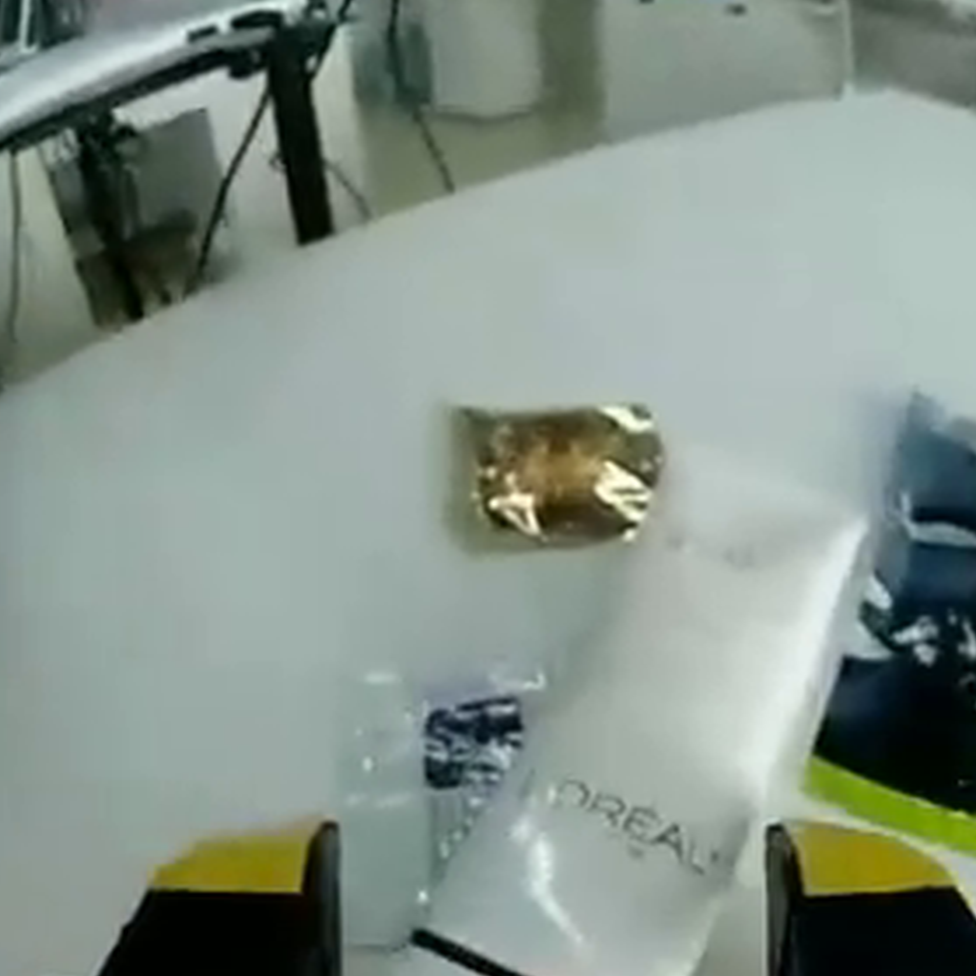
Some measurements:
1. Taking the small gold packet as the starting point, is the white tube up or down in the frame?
down
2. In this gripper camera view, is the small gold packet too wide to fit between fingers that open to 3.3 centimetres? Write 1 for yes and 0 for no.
1
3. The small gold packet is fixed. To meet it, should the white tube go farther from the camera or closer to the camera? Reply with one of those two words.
farther
